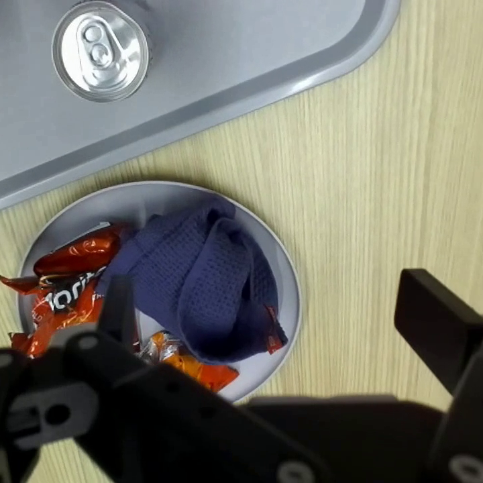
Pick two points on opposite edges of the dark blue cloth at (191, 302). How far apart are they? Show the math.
True size ≈ 12.3 cm
Edges: (162, 216), (213, 363)
Size in the image = √((213 − 162)² + (363 − 216)²) = 156 px
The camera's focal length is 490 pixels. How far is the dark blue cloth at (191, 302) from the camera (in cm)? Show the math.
Depth = focal length × true size ÷ size in the image = 490 × 12.3 ÷ 156 = 38.6 cm
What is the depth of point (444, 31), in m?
0.36
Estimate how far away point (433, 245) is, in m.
0.44
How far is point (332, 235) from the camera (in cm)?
43.5
